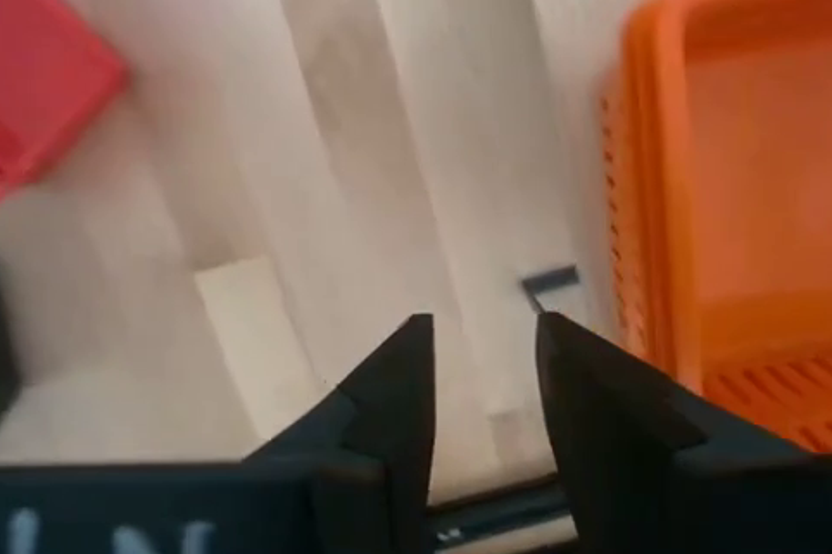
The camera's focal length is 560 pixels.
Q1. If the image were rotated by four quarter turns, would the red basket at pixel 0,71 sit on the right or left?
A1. left

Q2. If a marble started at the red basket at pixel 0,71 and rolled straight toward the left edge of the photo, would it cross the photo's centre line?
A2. no

